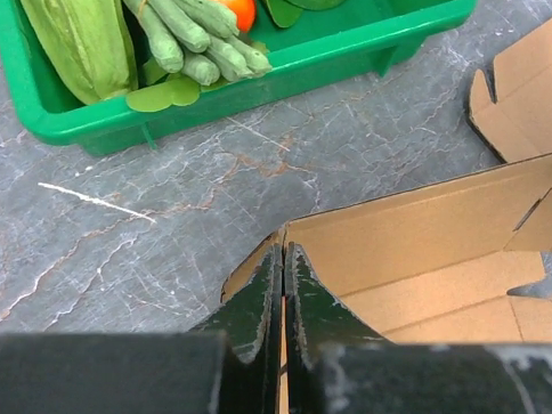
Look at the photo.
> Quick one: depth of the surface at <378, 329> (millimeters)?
Approx. 238 millimeters
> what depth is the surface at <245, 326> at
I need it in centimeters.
Approx. 8.3 centimeters
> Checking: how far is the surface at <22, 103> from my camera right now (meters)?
Approx. 0.202 meters
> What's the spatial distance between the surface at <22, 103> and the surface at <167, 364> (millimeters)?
Approx. 207 millimeters
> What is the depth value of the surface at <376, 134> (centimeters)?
Approx. 28.1 centimeters
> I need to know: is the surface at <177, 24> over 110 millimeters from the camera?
Yes
